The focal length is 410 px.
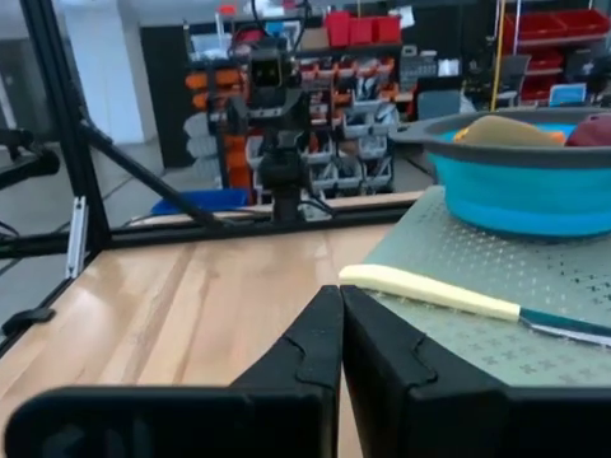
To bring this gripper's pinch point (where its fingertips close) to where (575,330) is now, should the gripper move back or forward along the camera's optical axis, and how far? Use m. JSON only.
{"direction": "forward", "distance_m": 0.103}

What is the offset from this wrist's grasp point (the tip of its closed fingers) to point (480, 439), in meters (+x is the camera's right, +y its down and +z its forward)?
(0.008, 0.001, -0.070)

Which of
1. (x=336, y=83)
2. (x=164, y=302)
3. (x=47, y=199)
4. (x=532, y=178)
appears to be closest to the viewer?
(x=532, y=178)

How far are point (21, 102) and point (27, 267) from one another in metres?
2.859

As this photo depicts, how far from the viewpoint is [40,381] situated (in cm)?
43.3

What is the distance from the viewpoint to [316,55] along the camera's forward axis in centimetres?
225.5

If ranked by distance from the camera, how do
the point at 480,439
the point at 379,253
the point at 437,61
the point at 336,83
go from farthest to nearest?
the point at 437,61 → the point at 336,83 → the point at 379,253 → the point at 480,439

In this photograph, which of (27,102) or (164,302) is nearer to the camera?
(164,302)

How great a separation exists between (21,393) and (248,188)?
7.562 feet

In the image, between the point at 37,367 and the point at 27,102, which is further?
the point at 27,102

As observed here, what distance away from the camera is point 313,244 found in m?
0.725

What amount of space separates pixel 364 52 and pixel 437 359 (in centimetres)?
239.6

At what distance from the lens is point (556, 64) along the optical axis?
171.99 inches

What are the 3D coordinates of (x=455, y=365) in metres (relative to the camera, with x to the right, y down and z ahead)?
(0.023, 0.021, 0.064)

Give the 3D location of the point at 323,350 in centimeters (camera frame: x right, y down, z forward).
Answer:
(0.3, 2.0, 6.9)

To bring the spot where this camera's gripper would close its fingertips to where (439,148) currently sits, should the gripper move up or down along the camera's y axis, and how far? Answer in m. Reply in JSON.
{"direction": "up", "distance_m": 0.081}

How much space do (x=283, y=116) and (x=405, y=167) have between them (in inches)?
150.84

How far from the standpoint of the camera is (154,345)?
48.1 centimetres

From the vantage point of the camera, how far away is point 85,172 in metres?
0.710

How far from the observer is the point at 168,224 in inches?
31.76

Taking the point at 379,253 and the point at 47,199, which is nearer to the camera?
the point at 379,253

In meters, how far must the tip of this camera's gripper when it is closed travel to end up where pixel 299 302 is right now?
0.449

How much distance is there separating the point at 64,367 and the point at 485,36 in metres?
5.110

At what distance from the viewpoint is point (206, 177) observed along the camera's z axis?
2.916m

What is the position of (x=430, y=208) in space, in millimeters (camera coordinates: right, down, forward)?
(123, -21, 408)

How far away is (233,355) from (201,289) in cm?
17.4

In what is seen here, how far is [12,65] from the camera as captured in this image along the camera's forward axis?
14.639 feet
